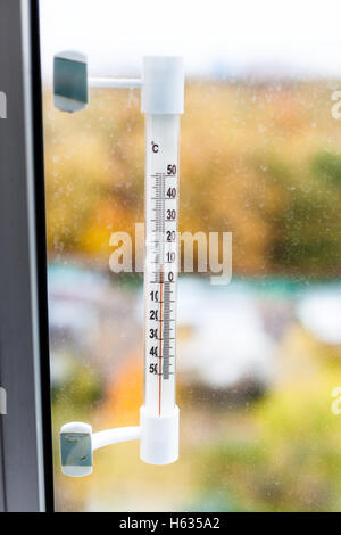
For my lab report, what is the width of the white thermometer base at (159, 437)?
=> 1.9 centimeters
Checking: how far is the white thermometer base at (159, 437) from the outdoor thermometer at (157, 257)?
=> 9.0 centimeters
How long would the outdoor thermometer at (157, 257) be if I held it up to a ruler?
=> 19.7 centimeters
